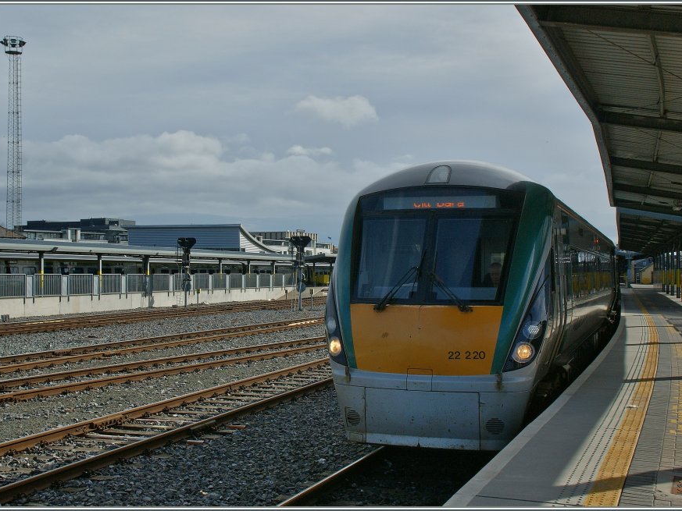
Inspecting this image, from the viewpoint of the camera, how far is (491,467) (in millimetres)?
5910

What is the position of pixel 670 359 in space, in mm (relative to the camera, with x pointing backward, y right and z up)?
(-14053, 6036, -1902)

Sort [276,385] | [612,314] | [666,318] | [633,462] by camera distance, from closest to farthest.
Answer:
[633,462], [276,385], [612,314], [666,318]

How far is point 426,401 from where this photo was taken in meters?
7.14

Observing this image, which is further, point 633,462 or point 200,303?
point 200,303

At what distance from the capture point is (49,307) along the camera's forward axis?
110 feet

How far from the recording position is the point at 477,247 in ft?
25.5

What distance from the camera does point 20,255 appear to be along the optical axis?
3894 cm

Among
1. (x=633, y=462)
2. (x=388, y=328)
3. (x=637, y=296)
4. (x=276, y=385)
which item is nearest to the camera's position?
(x=633, y=462)

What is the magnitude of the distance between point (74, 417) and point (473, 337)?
6.04 m

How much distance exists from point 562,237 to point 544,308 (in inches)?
72.3

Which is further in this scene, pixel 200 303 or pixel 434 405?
pixel 200 303

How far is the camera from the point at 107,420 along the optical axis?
31.8ft

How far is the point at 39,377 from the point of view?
43.6 feet

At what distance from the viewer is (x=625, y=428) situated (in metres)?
7.56

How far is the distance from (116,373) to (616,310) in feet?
58.8

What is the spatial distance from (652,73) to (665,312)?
21.4 meters

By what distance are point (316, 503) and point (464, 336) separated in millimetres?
2073

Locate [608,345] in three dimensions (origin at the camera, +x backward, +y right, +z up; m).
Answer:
(-16.35, 5.69, -1.93)

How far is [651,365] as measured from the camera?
12980mm

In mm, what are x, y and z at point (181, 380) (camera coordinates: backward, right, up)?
(-13834, -2879, -2258)

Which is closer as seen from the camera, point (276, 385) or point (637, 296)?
point (276, 385)

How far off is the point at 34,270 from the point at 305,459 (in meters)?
39.3
